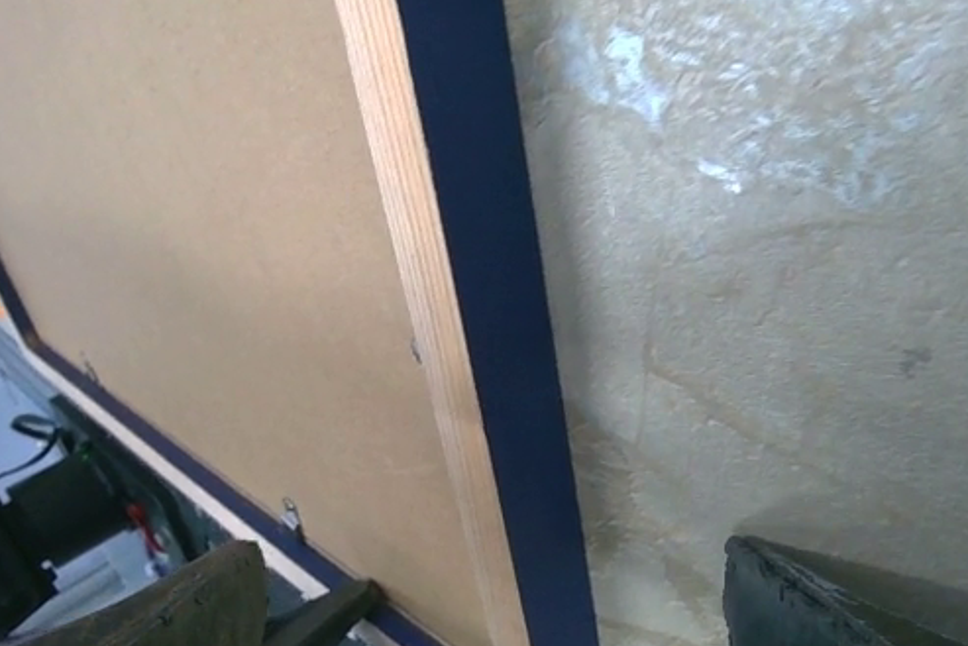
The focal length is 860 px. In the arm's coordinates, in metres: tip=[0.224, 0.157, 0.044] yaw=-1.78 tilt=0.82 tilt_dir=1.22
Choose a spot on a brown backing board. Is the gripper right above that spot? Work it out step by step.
Brown backing board: pixel (124, 57)
Spot straight below the gripper: (612, 471)
Offset right in the picture ~ -0.159 m
Offset up in the picture ~ 0.043 m
Picture right, in the arm's axes = (cos(yaw), sin(yaw)) = (cos(-1.78), sin(-1.78)) = (-0.208, -0.978)
Picture up, in the arm's axes = (-sin(yaw), cos(yaw)) = (0.978, -0.208)
Move = offset right * picture right + offset up * picture up = -0.159 * (-0.208, -0.978) + 0.043 * (0.978, -0.208) = (0.075, 0.147) m
Target = tip + move = (0.224, 0.157) + (0.075, 0.147) = (0.299, 0.304) m
Distance to move = sqrt(0.075**2 + 0.147**2) = 0.165 m
Lined up (within 0.02 m)? 0.165 >= 0.02, so no
